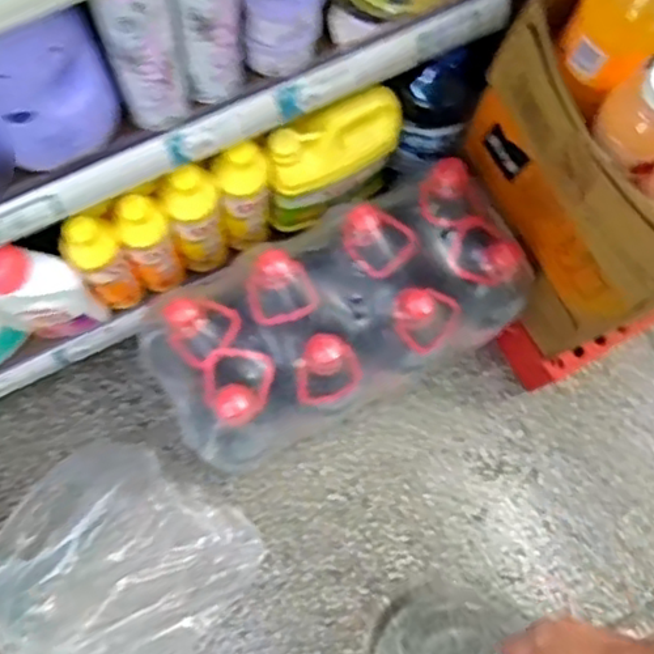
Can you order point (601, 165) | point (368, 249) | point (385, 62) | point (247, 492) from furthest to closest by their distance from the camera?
1. point (247, 492)
2. point (368, 249)
3. point (385, 62)
4. point (601, 165)

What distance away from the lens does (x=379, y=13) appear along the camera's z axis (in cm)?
70.3

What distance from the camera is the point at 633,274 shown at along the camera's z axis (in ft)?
2.37

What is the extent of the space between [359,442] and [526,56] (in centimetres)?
58.3

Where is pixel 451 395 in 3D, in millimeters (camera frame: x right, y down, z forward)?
(173, 96, 1129)

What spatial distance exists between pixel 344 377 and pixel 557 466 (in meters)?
0.44

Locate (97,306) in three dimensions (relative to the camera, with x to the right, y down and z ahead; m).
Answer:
(-0.268, -0.024, 0.911)

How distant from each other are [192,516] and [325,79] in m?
0.55

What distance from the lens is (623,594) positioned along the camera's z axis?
109.6 cm

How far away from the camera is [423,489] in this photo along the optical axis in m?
1.09

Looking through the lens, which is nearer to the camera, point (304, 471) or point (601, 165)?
point (601, 165)

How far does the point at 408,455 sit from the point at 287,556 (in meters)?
0.21

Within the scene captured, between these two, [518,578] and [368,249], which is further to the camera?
[518,578]

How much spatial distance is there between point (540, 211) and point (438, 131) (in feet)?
0.47

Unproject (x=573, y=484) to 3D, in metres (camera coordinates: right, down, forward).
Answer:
(0.335, 0.215, 1.121)

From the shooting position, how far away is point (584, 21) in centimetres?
61.7

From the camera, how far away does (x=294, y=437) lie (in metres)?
1.09

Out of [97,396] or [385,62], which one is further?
[97,396]

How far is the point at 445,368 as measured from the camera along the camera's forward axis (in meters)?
1.14

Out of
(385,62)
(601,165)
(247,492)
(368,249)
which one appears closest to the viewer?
(601,165)

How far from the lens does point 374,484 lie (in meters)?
1.09

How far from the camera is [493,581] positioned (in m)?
1.08

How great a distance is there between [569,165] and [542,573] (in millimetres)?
622
